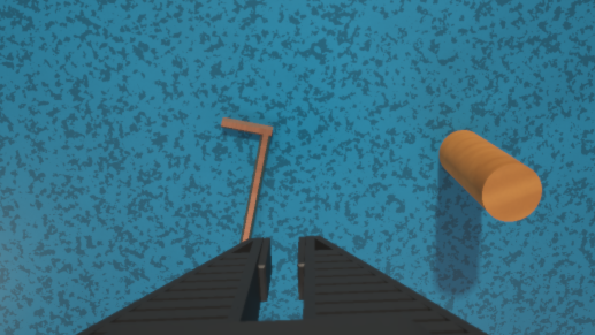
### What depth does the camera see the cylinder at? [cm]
14.4

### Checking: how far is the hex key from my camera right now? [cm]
18.3

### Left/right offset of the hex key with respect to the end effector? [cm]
left: 1.3

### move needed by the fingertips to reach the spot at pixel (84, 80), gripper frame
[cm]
left: 7.9, then up: 4.7, then forward: 4.8

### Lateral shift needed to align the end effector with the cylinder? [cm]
right: 6.4

